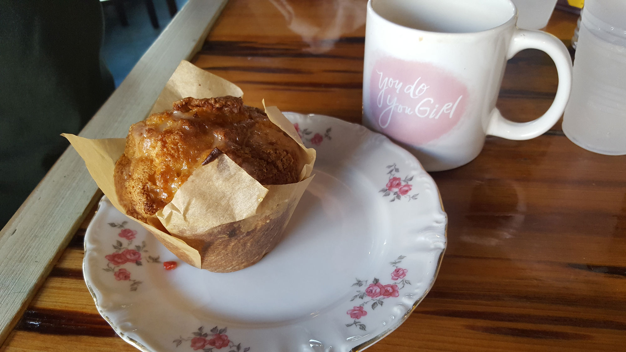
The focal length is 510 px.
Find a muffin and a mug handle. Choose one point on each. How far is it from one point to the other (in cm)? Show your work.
Muffin: pixel (206, 146), depth ~ 24.3 cm
Mug handle: pixel (562, 88), depth ~ 27.2 cm
Offset in the image plane ~ 18.7 cm
Depth offset = 27.2 - 24.3 = 2.9 cm
Straight-line distance = sqrt(offset in the image plane**2 + depth offset**2) = sqrt(18.7**2 + 2.9**2) = 18.9 cm
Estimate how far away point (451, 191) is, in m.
0.300
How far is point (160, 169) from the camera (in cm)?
24.1
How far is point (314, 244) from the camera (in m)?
0.280
